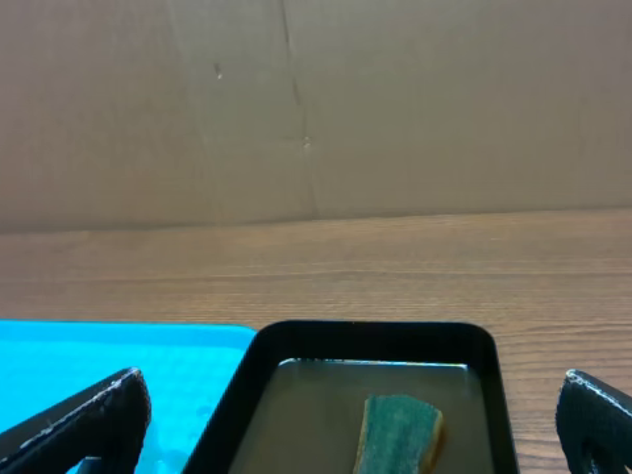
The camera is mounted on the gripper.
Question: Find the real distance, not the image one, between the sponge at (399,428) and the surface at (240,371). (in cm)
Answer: Approximately 12.3 centimetres.

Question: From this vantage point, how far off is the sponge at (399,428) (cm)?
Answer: Approximately 26.4 centimetres.

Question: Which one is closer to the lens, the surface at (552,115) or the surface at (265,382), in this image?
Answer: The surface at (265,382).

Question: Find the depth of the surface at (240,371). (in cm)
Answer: Approximately 32.0 centimetres.

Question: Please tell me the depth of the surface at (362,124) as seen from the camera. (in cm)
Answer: Approximately 57.5 centimetres.

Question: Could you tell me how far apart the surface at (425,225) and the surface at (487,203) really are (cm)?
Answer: Approximately 9.6 centimetres.

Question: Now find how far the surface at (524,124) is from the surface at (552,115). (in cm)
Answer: Approximately 3.4 centimetres.

